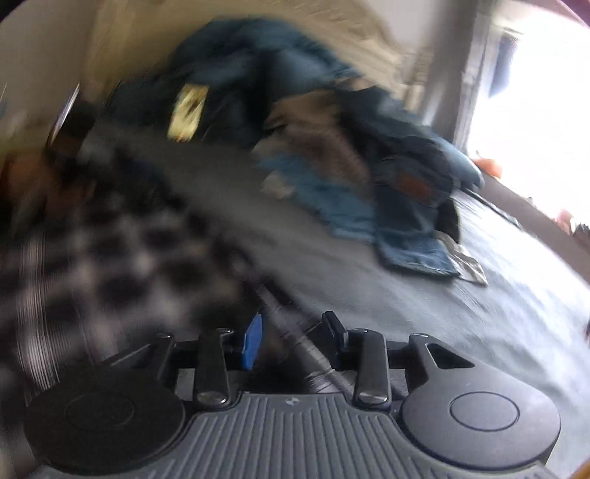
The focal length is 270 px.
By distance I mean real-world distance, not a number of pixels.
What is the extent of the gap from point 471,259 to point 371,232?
0.198 meters

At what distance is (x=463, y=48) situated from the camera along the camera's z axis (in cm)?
133.9

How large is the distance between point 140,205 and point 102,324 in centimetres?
18.3

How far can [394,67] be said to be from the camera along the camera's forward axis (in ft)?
4.288

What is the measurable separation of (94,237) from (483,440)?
31.1cm

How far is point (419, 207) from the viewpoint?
1.478 feet

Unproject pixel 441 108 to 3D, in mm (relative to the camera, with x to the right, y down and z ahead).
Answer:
(1087, -1065, 1621)

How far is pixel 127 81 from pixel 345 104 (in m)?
0.699

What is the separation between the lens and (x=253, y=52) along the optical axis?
0.671m

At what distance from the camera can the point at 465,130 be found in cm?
156.3

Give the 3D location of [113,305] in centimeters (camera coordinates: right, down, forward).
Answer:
(-13.6, 4.0, 17.4)

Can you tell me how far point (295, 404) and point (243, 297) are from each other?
0.562 feet

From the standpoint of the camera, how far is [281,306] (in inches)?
8.84

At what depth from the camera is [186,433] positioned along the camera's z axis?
0.147 feet

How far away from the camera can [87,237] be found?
0.732 ft

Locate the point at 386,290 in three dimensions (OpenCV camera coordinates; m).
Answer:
(0.102, 0.041, 0.293)

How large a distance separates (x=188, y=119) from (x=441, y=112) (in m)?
1.819

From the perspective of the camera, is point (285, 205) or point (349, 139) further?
point (349, 139)

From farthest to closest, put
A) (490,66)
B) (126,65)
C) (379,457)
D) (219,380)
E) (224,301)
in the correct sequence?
(490,66) > (126,65) > (224,301) > (219,380) > (379,457)

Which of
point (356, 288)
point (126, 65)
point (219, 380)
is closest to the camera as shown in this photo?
point (219, 380)

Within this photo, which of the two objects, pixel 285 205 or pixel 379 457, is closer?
pixel 379 457

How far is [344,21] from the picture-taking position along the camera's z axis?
1006 mm
